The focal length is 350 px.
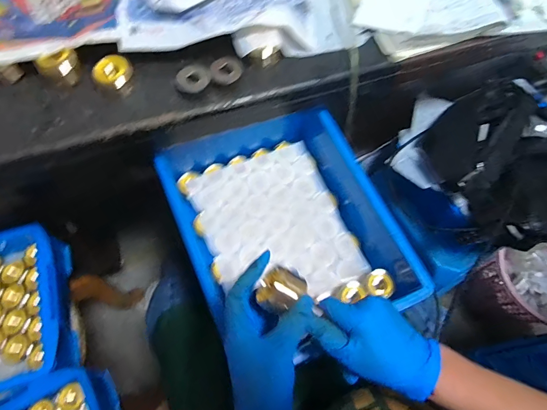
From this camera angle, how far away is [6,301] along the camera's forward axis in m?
0.577

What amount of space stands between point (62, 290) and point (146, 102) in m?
0.370

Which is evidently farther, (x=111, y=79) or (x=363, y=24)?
(x=363, y=24)

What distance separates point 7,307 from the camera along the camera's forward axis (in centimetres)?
57.1

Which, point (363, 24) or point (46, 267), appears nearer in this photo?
point (363, 24)

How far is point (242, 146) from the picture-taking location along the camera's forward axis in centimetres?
61.0

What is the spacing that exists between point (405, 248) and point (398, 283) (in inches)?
3.19

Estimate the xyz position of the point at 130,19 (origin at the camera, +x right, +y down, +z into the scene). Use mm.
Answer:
(-173, -225, 428)

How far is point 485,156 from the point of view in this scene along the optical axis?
0.569m

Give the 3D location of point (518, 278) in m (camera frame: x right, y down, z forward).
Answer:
(0.656, 0.198, 0.948)

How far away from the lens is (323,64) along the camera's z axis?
19.53 inches

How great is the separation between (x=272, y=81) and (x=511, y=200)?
0.425 metres

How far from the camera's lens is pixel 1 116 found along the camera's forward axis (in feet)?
1.303

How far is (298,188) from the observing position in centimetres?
58.2

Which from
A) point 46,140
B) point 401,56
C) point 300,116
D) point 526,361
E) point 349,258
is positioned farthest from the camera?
point 526,361

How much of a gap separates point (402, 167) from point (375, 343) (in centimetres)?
42.4

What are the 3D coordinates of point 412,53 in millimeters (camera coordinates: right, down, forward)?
(187, -205, 477)

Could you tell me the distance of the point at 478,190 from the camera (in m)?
0.591

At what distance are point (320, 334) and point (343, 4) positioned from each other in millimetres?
451

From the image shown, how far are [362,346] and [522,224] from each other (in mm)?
426

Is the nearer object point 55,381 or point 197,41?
point 197,41

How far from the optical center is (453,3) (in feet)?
1.674

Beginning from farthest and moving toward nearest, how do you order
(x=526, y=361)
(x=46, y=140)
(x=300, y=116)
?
(x=526, y=361), (x=300, y=116), (x=46, y=140)
